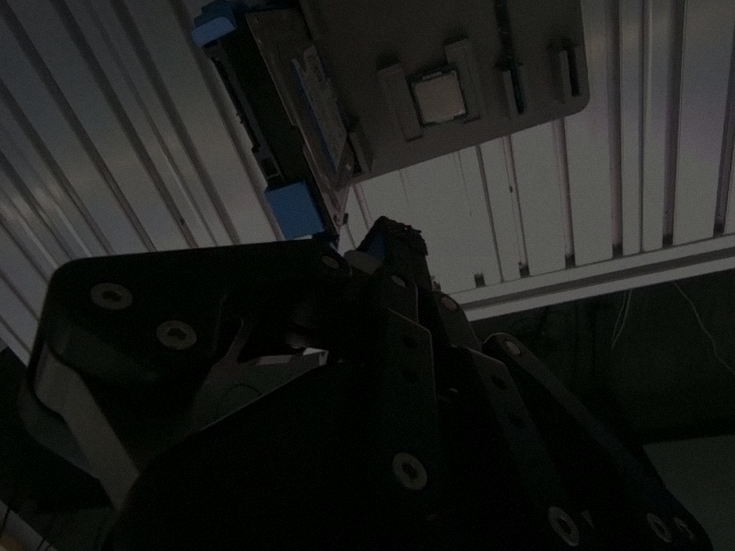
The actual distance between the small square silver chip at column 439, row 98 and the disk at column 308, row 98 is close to 122 mm.
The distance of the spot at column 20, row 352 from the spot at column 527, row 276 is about 537 mm.
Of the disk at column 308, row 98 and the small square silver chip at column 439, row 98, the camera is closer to the disk.
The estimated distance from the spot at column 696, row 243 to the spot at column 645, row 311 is 1180 mm.
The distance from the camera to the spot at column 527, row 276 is 412 mm.
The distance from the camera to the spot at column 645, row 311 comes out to 1396 mm.
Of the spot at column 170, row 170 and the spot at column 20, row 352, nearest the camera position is the spot at column 170, row 170.
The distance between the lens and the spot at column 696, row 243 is 382 mm.
